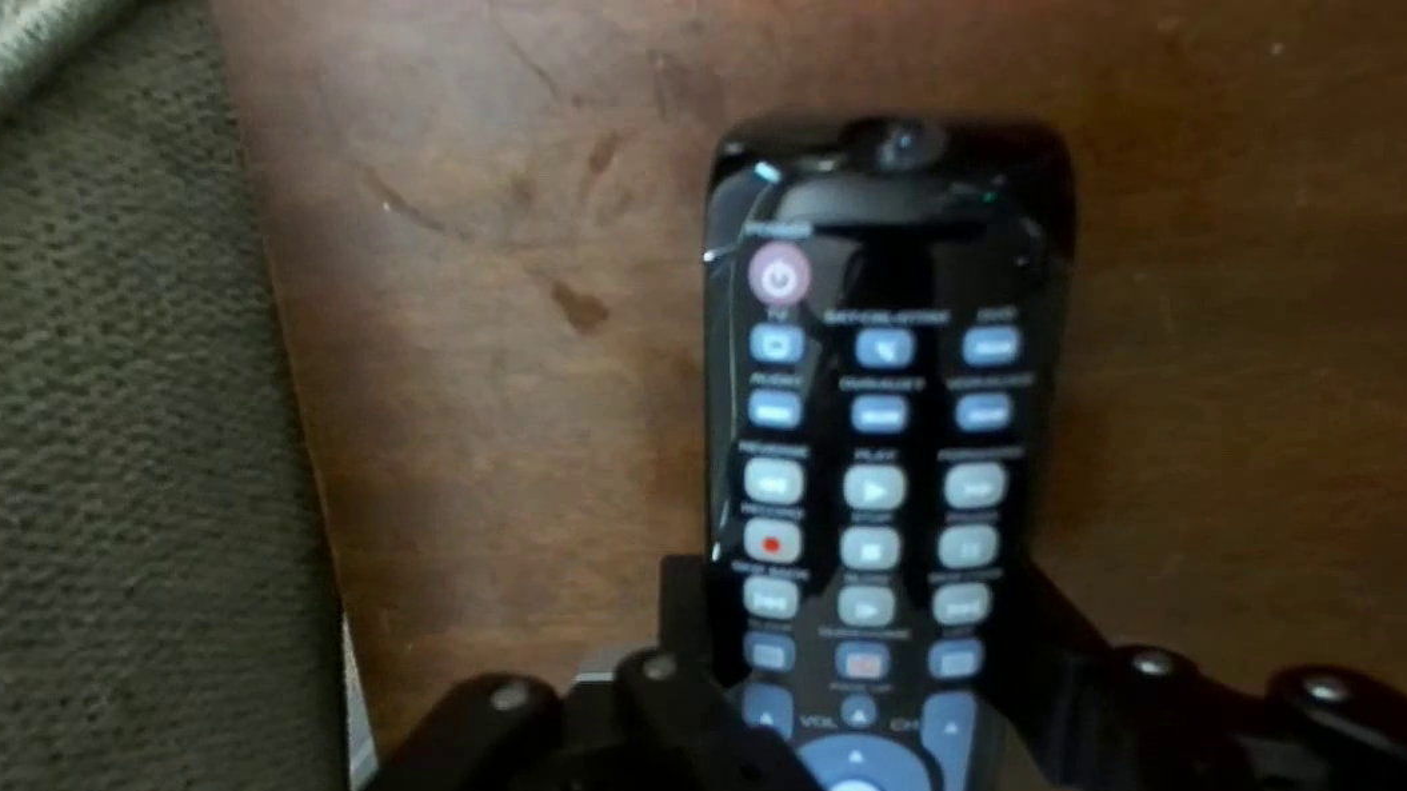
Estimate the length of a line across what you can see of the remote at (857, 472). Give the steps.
True size ≈ 4.7 cm
Edge pixels: (707, 468), (1034, 478)
Size in the image = √((1034 − 707)² + (478 − 468)²) = 327 px
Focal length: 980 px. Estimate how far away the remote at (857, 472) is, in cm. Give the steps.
Depth = focal length × true size ÷ size in the image = 980 × 4.7 ÷ 327 = 14.1 cm
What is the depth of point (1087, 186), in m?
0.172
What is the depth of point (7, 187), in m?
0.152
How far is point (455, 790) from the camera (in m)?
0.100
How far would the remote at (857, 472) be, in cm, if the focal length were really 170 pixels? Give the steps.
Depth = focal length × true size ÷ size in the image = 170 × 4.7 ÷ 327 = 2.4 cm
